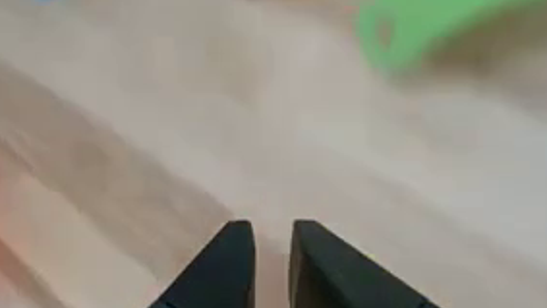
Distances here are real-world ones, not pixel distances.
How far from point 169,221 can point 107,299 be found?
0.05 metres

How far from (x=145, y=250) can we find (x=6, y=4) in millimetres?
194

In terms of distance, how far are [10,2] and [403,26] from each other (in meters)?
0.26

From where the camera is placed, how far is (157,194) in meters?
0.29

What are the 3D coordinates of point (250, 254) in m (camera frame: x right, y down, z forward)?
(-0.003, 0.014, 0.089)

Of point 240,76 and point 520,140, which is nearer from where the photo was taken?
point 520,140

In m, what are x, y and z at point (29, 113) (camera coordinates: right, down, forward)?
(-0.140, -0.023, 0.347)

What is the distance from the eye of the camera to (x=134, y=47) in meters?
0.31

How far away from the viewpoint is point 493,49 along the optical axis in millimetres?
224

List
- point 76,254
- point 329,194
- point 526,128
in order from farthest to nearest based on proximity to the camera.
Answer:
point 76,254 → point 329,194 → point 526,128

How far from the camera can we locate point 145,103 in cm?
30.3

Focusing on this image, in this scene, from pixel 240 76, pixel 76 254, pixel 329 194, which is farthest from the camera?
pixel 76 254

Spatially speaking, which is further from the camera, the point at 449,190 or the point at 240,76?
the point at 240,76

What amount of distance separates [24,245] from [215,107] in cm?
14.2

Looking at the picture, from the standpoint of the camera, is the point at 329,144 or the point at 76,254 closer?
the point at 329,144

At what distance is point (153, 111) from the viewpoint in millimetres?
300

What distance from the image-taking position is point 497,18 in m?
0.23

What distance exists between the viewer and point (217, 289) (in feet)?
0.25

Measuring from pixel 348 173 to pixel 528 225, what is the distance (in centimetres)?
6.6

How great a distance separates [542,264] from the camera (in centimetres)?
20.6

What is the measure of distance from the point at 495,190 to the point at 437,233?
0.02 metres

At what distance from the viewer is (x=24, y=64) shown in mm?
356

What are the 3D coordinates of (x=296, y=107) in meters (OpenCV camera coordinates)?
(0.009, -0.019, 0.260)
